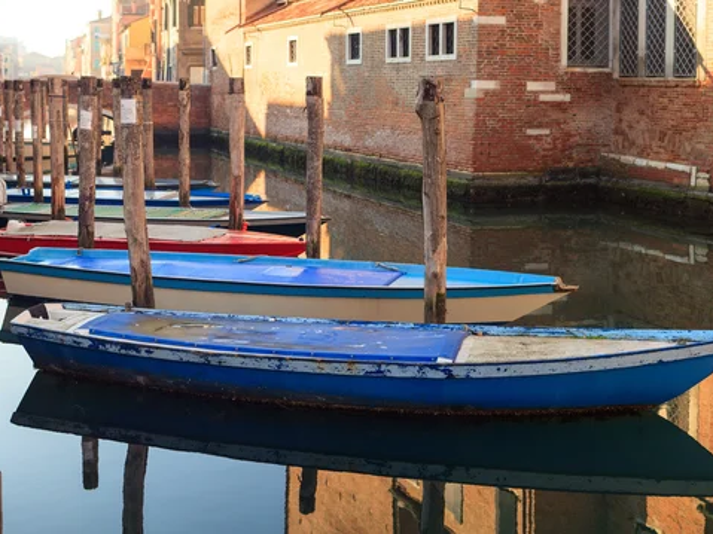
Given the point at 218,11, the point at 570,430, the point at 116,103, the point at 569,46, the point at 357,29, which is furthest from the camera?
the point at 218,11

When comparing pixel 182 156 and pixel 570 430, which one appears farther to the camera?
pixel 182 156

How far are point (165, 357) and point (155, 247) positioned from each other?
423 cm

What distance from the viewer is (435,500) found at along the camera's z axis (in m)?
6.14

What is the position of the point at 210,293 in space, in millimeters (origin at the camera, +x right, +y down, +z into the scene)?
(-1033, 190, 9274)

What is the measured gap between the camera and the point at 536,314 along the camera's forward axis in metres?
10.00

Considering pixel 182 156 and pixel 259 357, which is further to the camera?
pixel 182 156

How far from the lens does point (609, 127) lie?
17639mm

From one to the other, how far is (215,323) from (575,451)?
2346 mm

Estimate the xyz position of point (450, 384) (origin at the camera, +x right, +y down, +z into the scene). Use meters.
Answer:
(0.49, 0.62, 6.87)

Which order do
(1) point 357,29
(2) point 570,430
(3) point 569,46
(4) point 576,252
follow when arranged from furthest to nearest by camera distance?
1. (1) point 357,29
2. (3) point 569,46
3. (4) point 576,252
4. (2) point 570,430

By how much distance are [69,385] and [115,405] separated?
1.73ft

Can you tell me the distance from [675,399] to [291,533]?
278 centimetres

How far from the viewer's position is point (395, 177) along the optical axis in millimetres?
19703

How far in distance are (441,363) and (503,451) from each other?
552 millimetres

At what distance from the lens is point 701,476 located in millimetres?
6351

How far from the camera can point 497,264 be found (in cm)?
1259

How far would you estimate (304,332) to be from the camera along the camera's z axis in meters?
7.56

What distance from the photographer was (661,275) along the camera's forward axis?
11.8 metres

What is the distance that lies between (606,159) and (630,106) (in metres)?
0.87

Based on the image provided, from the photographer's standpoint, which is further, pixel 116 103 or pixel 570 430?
pixel 116 103

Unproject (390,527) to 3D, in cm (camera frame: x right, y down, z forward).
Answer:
(15, 116, 584)

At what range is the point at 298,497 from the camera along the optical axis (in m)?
6.23
